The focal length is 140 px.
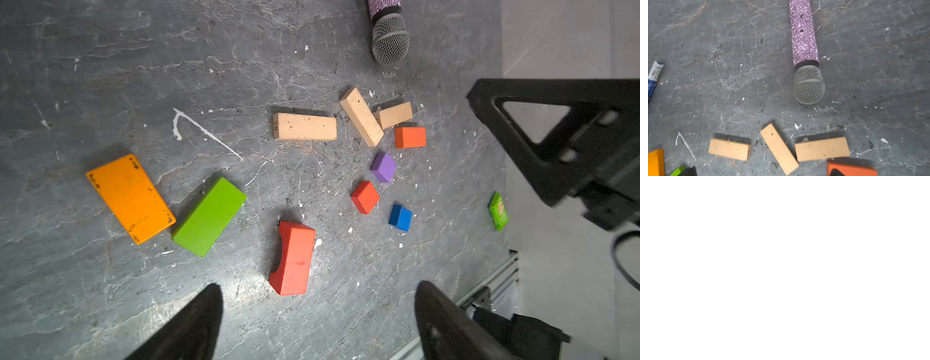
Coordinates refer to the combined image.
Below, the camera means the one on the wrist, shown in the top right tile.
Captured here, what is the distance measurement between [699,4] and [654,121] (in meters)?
0.296

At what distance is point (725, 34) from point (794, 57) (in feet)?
0.594

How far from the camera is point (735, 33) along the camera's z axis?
0.299m

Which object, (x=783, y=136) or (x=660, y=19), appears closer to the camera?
(x=783, y=136)

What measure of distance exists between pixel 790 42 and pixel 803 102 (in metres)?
0.123

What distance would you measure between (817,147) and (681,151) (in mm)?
260

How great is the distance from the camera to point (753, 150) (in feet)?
0.750

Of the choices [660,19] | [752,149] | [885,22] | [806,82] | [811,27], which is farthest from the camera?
[660,19]

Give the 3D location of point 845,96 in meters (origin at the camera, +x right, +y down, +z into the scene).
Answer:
(0.091, 0.015, 0.250)

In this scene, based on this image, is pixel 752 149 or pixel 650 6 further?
pixel 650 6

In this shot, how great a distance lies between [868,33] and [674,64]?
0.412 meters

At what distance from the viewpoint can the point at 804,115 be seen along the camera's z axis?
24.4cm

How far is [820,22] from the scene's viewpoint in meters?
0.292

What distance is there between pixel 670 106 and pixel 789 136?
0.267 m

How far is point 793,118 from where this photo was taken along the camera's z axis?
24.3cm

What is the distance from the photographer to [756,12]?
0.310 meters

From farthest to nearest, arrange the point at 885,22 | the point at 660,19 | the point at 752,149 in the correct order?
the point at 660,19, the point at 885,22, the point at 752,149

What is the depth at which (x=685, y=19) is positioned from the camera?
1.059ft

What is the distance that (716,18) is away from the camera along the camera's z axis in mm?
315

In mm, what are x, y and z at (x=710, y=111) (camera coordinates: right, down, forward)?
(-160, 46, 251)

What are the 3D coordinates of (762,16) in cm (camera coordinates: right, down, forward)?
(-6.0, -14.9, 30.6)

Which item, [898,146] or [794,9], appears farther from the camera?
[794,9]

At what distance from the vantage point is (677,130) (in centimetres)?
24.3
